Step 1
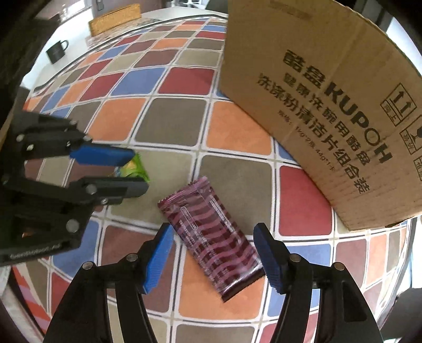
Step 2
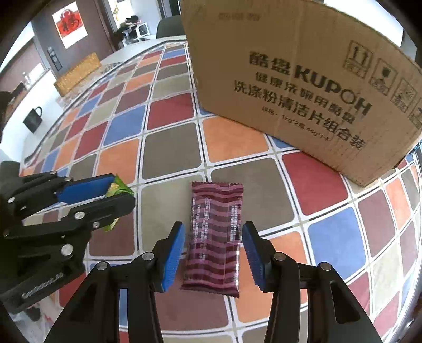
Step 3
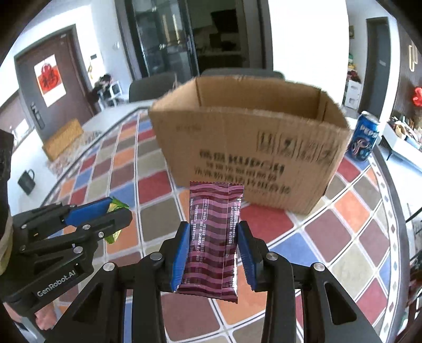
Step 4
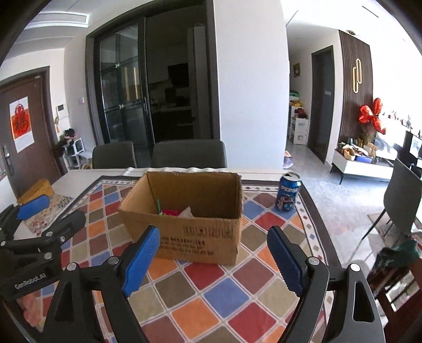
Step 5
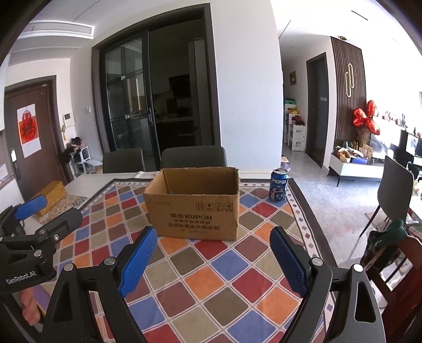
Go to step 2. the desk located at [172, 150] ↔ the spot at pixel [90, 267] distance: 16.8 cm
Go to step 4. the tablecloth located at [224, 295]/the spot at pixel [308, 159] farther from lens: the spot at pixel [308, 159]
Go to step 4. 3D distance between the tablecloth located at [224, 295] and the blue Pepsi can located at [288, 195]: 30.6 cm
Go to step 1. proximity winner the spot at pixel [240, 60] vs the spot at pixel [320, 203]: the spot at pixel [240, 60]
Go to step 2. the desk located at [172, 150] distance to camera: 17.7 cm
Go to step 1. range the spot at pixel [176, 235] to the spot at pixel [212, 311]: 7.2 cm
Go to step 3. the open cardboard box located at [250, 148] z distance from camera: 16.4 cm
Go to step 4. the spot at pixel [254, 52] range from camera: 97.5 cm
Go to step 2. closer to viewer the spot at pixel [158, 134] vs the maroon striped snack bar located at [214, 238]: the maroon striped snack bar located at [214, 238]
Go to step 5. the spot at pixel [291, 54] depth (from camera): 263.4 cm
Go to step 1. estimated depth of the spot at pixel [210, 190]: 13.2 cm
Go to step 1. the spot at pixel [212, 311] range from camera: 10.2 cm
